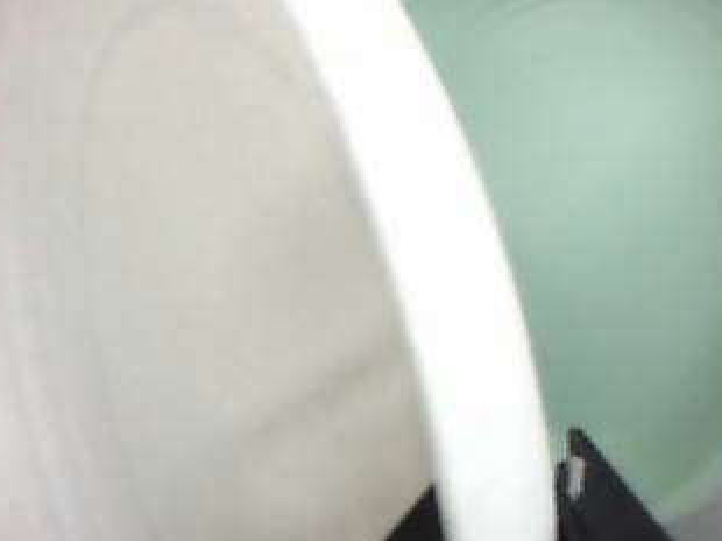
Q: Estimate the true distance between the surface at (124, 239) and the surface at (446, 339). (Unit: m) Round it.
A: 0.14 meters.
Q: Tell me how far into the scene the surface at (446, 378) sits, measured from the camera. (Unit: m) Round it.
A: 0.09 meters.
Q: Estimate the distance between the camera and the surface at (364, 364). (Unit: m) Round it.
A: 0.17 meters.
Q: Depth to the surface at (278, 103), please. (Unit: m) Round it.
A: 0.17 meters.
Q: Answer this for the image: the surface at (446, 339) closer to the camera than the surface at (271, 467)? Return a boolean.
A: True
